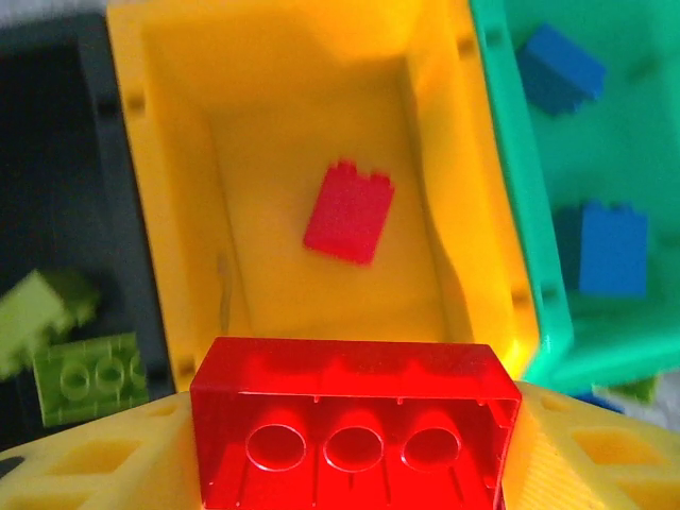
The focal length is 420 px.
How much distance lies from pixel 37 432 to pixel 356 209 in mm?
195

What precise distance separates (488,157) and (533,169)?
0.02 m

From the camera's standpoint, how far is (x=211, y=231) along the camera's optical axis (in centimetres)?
17.2

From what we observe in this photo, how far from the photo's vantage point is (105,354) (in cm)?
19.0

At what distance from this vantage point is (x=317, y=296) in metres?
0.21

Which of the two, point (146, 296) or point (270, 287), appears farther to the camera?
point (270, 287)

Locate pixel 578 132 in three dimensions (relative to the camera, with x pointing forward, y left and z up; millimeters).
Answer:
(219, -123, 65)

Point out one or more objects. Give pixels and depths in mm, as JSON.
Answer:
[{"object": "shiny red plastic brick", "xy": [351, 425], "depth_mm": 72}, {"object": "small black plastic bin", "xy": [53, 138], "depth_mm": 206}, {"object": "yellow-orange plastic bin", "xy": [159, 244], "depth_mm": 135}, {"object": "green plastic bin", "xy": [528, 191], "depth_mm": 140}]

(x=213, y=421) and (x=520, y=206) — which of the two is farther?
(x=520, y=206)

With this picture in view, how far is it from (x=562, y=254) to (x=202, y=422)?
0.18 metres

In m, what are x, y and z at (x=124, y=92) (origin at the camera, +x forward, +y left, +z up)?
(0.135, 0.072, 0.053)

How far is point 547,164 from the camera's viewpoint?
0.714 ft

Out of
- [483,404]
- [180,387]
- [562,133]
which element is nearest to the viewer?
[483,404]

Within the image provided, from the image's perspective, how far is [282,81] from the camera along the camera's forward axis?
0.629ft

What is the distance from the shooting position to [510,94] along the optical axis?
14.0cm

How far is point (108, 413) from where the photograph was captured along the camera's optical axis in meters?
0.19

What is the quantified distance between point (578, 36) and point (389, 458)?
22.2 centimetres

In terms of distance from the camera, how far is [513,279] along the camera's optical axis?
0.14m
